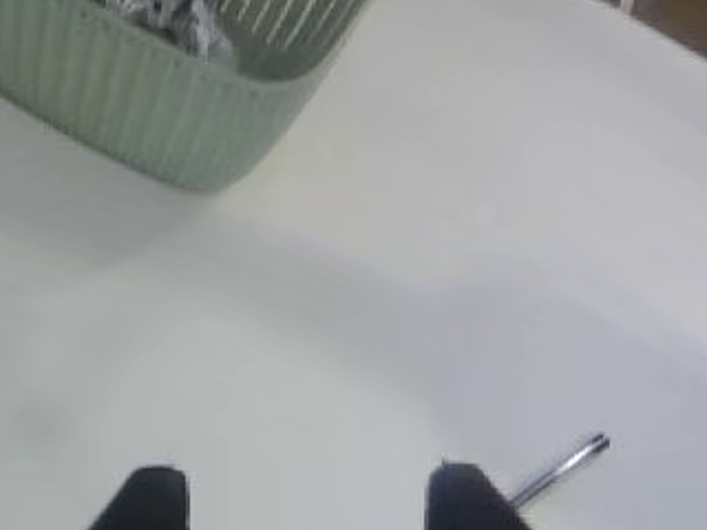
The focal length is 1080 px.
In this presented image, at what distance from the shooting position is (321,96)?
617 mm

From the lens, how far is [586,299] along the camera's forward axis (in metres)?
0.60

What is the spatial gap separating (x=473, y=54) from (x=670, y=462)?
0.28 metres

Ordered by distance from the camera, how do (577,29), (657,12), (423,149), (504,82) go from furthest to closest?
(657,12), (577,29), (504,82), (423,149)

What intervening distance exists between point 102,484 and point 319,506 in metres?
0.09

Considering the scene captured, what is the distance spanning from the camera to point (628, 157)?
0.69 m

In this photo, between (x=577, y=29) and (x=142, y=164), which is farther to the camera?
(x=577, y=29)

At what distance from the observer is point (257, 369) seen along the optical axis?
485mm

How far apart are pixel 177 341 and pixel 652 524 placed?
24.1 centimetres

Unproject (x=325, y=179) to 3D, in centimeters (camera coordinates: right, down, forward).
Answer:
(-1.5, -4.5, 57.6)

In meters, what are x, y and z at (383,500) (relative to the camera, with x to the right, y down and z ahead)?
(0.013, 0.101, 0.469)

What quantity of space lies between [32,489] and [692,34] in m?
2.10

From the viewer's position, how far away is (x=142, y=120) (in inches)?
19.48

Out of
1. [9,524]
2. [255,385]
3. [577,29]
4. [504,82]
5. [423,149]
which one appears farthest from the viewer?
[577,29]

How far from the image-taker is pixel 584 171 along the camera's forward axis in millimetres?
665

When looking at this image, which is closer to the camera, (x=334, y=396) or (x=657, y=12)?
(x=334, y=396)

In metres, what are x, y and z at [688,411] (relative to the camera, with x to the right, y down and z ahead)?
(0.173, 0.076, 0.578)

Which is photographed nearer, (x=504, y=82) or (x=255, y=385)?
(x=255, y=385)

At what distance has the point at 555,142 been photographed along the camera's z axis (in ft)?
2.20

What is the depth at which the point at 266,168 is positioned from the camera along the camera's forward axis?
56.3 centimetres

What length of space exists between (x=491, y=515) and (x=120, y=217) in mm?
424

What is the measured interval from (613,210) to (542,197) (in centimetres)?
4.7

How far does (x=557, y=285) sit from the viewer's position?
0.60 m
